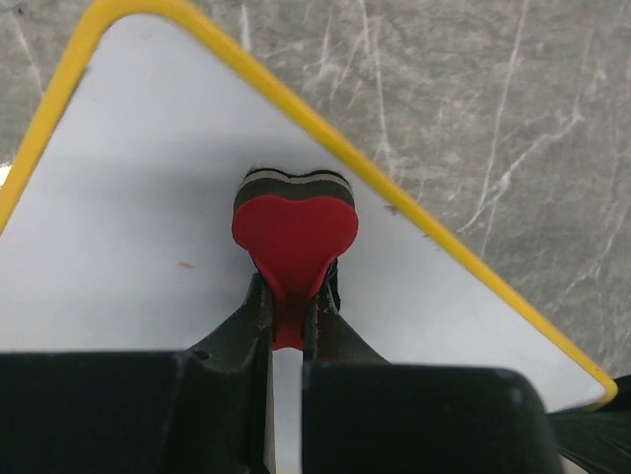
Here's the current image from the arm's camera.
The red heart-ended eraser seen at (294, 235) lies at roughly 0.116 meters from the camera.
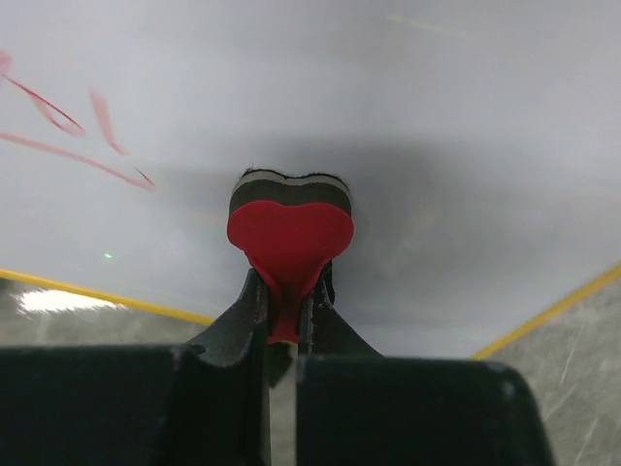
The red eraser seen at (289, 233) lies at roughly 0.116 meters from the camera.
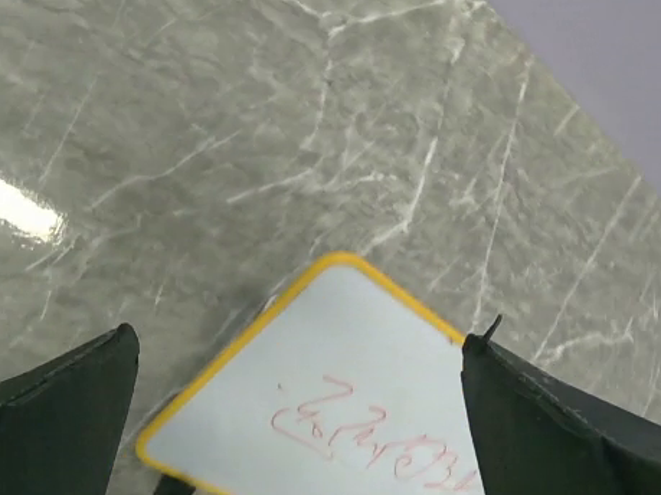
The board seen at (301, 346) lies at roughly 0.339 meters from the camera.
